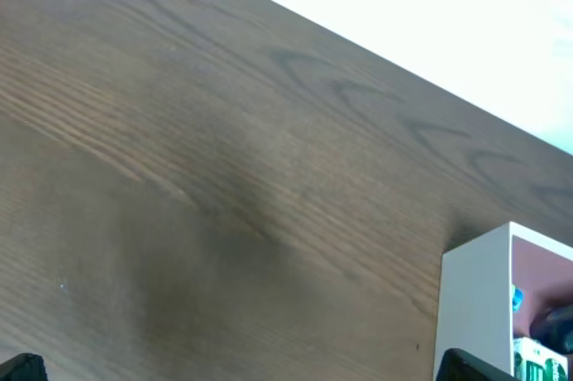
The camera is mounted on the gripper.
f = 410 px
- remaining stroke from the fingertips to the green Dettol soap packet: 9 in
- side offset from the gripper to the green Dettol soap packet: 12 in to the right
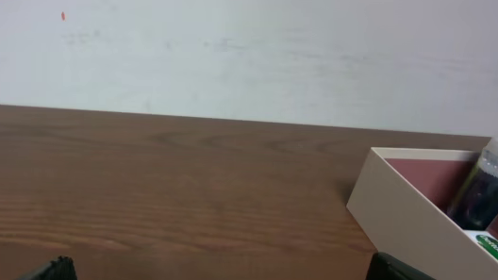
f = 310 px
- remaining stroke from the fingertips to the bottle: 9 in
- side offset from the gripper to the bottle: 12 in to the right
